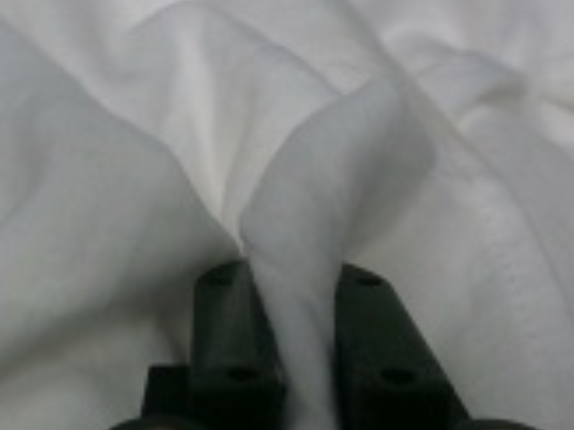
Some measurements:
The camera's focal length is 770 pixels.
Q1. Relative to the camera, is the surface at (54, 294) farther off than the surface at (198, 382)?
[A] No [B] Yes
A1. B

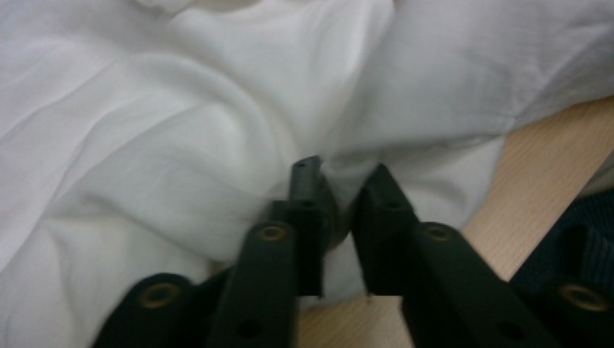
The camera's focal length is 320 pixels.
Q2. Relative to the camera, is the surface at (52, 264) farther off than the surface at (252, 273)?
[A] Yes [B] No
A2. A

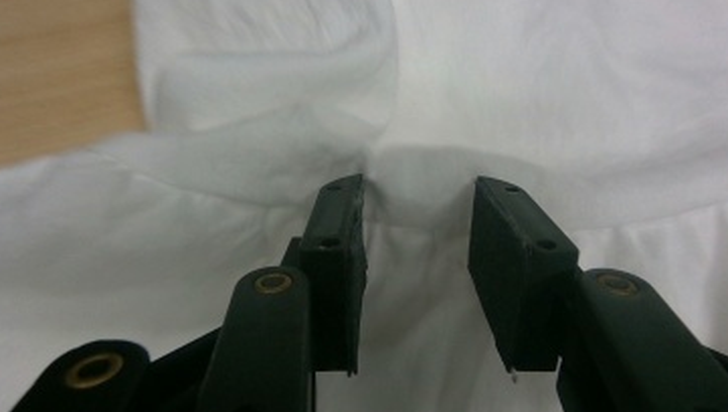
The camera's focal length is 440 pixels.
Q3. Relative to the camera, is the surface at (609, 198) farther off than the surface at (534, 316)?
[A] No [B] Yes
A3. B

